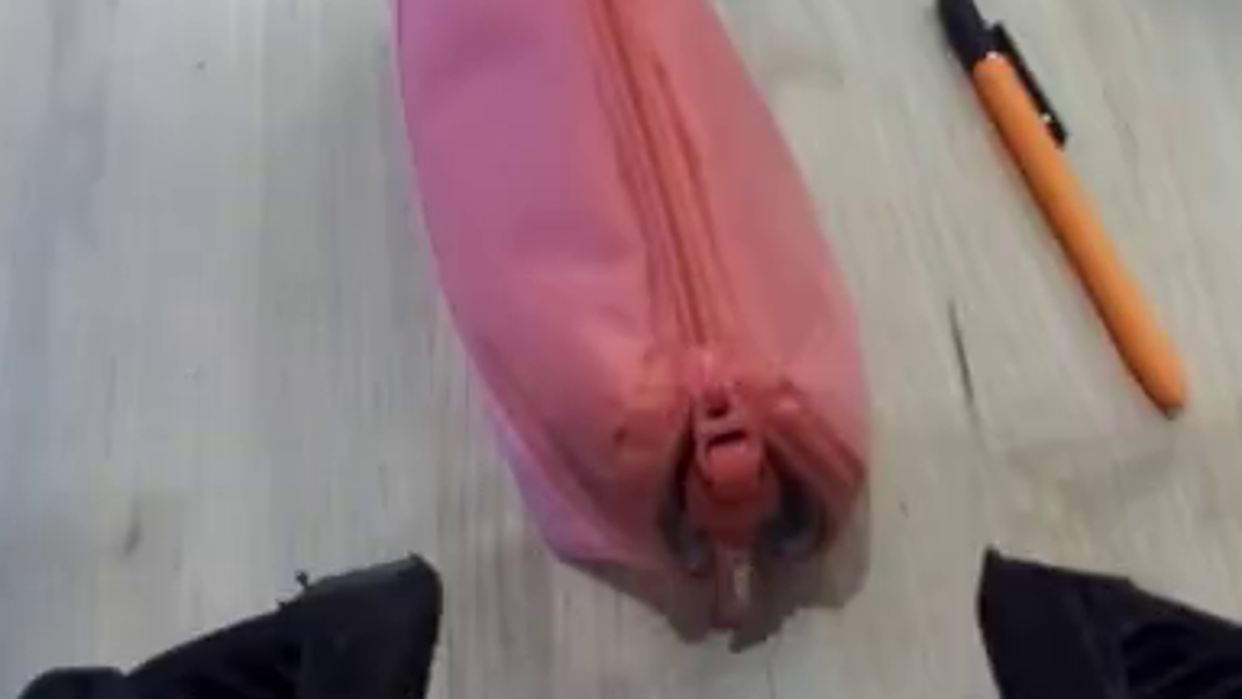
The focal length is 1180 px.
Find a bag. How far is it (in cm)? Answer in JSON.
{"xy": [635, 260], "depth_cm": 22.7}
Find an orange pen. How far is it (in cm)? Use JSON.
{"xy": [1023, 118], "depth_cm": 32.2}
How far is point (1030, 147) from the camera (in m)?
0.319
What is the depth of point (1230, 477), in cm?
28.7
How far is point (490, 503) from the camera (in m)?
0.293
